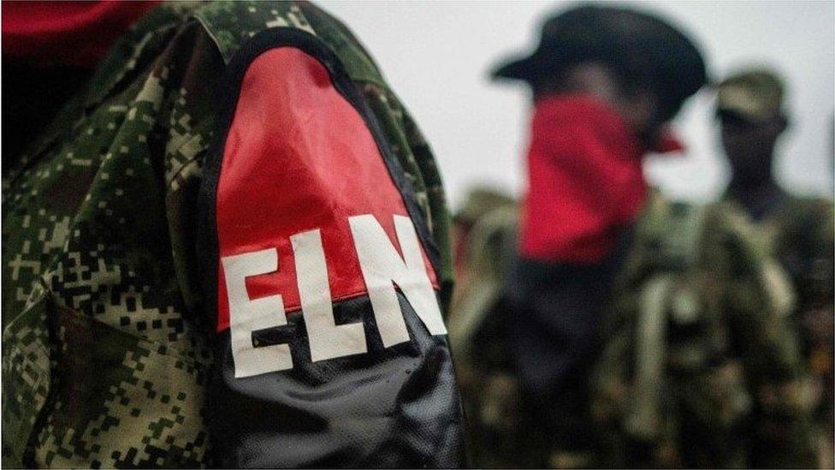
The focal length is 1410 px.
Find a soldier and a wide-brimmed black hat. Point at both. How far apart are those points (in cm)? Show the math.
Soldier: at (633, 266), depth ≈ 204.4 cm
Wide-brimmed black hat: at (614, 48), depth ≈ 216.1 cm
Gap in the image plane ≈ 33.1 cm
Depth gap = 216.1 − 204.4 = 11.7 cm
Straight-line distance = √(gap in the image plane² + depth gap²) = √(33.1² + 11.7²) = 35.1 cm
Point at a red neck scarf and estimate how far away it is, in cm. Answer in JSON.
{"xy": [581, 181], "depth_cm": 209.5}
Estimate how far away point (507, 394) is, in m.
2.123
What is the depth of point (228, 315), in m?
1.143
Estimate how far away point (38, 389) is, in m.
1.183
